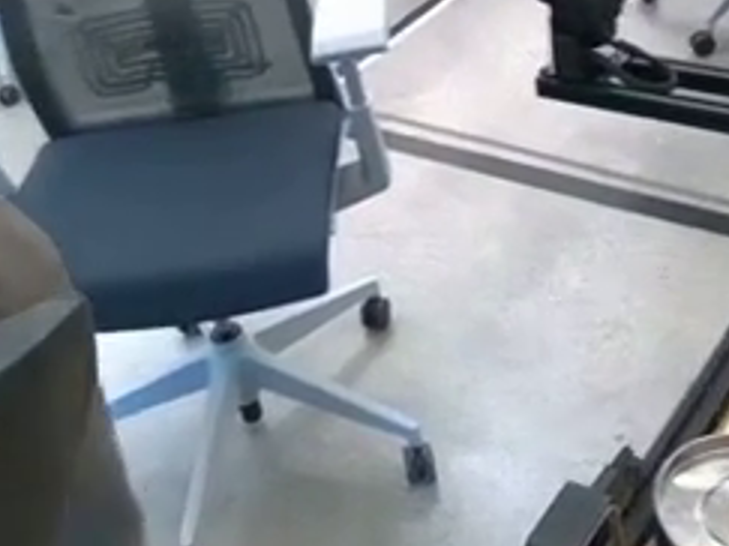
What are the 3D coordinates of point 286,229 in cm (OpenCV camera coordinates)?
(-10.4, -6.1, 129.6)

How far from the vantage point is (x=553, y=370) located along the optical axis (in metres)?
1.774

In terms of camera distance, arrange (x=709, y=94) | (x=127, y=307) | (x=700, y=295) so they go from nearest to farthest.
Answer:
(x=709, y=94), (x=127, y=307), (x=700, y=295)

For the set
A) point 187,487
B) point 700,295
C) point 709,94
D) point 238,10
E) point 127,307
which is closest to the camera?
point 709,94

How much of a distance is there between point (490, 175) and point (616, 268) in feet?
1.492

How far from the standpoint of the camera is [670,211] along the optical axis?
207.9 centimetres

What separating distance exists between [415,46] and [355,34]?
1804mm

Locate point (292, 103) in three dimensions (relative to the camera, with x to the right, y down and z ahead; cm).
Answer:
(-11.8, -27.8, 156.7)

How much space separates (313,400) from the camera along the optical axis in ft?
5.399

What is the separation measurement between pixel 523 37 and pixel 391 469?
161.1 centimetres

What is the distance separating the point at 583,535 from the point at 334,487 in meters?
1.233

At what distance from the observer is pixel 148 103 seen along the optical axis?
62.59 inches

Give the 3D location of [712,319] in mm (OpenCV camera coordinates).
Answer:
(637, 81, 1810)

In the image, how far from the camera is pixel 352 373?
73.19 inches

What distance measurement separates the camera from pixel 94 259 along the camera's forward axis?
1.306 metres

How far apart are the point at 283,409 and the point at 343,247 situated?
485 mm

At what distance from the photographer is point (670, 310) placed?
6.069ft

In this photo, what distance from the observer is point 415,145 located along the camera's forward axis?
246.3 centimetres

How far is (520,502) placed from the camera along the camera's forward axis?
156.7 centimetres

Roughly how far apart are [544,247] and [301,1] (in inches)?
33.21

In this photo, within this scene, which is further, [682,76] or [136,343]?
[136,343]

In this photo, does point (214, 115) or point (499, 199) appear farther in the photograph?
point (499, 199)

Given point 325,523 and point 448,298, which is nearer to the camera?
point 325,523
